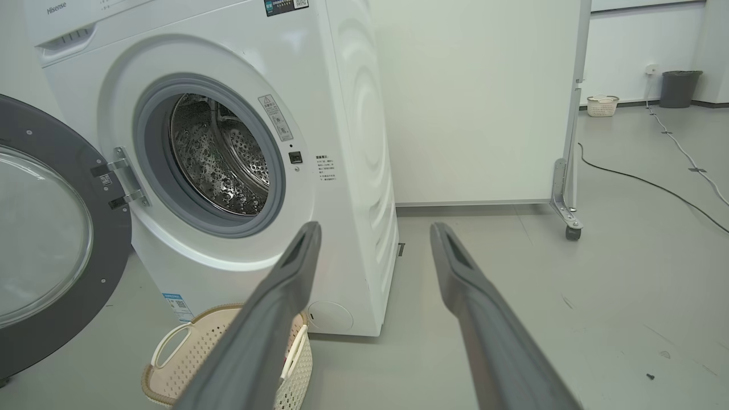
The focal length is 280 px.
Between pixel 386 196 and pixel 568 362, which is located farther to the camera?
pixel 386 196

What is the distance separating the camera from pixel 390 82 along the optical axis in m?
1.010

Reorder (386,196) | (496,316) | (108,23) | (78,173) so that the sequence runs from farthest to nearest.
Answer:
(386,196)
(78,173)
(108,23)
(496,316)

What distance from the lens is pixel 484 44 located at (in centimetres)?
88.9

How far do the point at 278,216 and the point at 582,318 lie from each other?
78.9 centimetres

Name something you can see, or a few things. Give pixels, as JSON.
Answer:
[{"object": "grey bin", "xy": [680, 87]}]

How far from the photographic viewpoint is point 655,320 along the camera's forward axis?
0.630 meters

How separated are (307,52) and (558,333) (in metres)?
0.807

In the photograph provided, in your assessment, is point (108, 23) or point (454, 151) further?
point (454, 151)

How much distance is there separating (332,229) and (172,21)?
1.442 feet

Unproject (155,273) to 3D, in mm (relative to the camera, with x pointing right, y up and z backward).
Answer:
(-555, -132, -764)

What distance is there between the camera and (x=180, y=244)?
0.704 metres

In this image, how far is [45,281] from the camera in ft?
1.547

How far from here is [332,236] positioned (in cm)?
57.5

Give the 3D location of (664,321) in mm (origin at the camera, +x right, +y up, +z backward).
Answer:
(742, -234, -623)

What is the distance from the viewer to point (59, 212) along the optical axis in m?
0.503

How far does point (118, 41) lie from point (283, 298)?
0.664 meters

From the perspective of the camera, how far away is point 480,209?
4.144 feet
